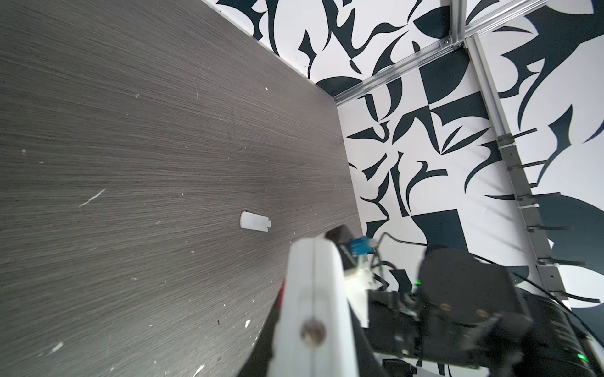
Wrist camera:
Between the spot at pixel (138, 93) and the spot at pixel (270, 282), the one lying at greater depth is the spot at pixel (270, 282).
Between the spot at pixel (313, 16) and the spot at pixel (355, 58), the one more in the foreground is the spot at pixel (313, 16).
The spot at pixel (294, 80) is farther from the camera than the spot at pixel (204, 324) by 0.324 m.
